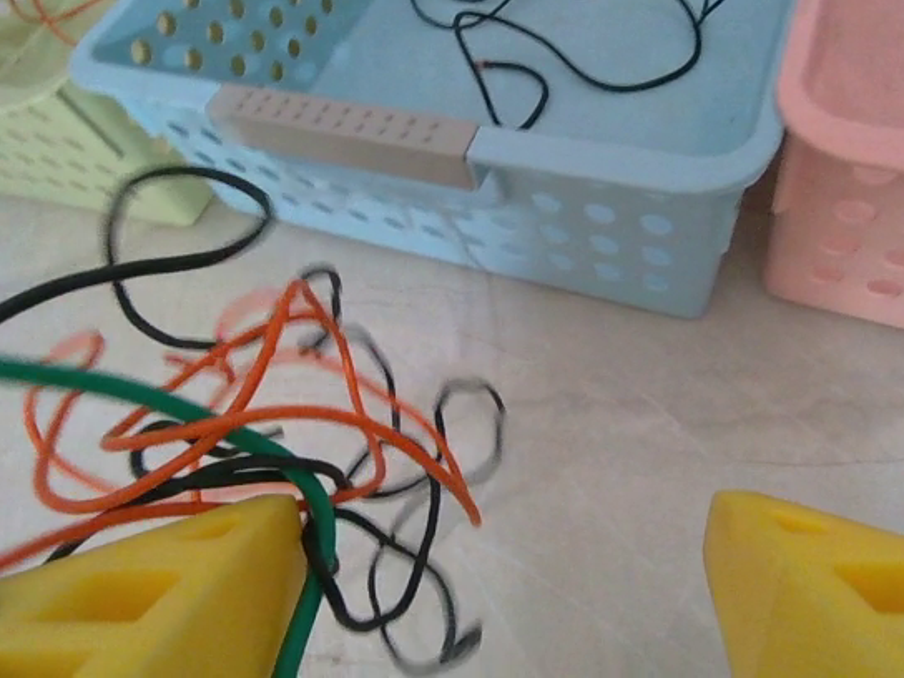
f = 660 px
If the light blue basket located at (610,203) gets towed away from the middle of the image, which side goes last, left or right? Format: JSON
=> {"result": "left"}
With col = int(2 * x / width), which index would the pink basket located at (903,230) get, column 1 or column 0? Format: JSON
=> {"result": "column 1"}
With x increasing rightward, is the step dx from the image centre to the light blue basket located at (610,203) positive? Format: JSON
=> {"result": "yes"}
